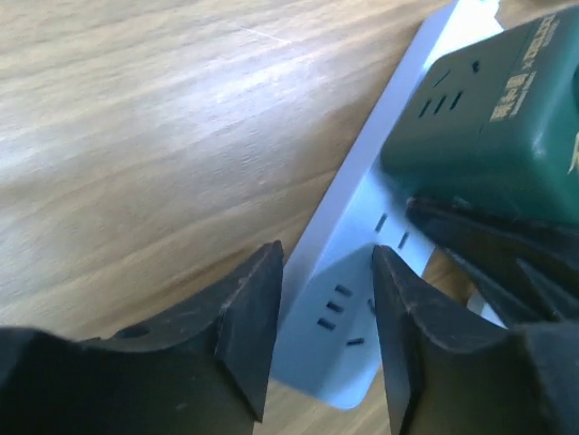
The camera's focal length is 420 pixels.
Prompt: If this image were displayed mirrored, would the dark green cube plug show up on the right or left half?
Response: Left.

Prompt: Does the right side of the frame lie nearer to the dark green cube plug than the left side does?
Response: Yes.

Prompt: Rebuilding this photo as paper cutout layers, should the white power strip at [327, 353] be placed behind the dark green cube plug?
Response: Yes.

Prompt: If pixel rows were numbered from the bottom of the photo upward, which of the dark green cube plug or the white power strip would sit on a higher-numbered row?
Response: The dark green cube plug.

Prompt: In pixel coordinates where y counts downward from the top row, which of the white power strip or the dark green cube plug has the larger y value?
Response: The white power strip.

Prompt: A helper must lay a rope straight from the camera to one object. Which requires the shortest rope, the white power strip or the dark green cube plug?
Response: The dark green cube plug.

